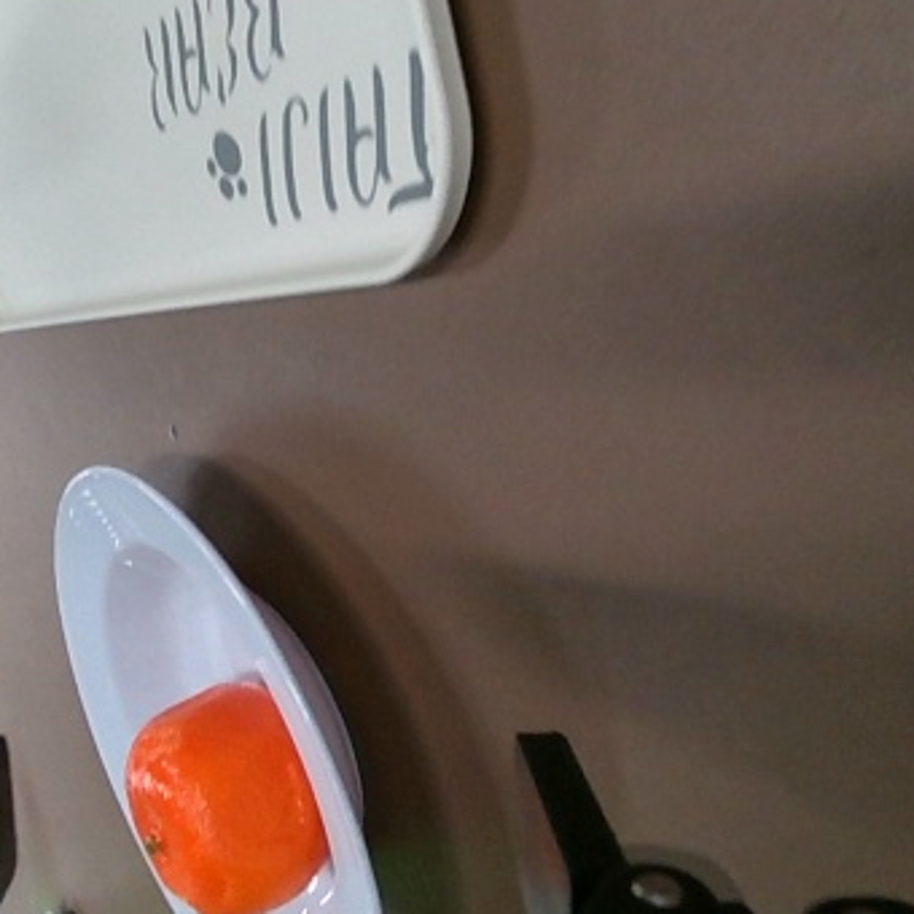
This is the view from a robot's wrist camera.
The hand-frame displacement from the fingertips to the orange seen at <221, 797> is 2.2 centimetres to the left, 8.5 centimetres down and 14.9 centimetres forward.
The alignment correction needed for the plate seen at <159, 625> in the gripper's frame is 5.5 centimetres to the left and 6.2 centimetres down.
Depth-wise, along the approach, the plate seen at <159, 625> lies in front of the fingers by 24.0 centimetres.
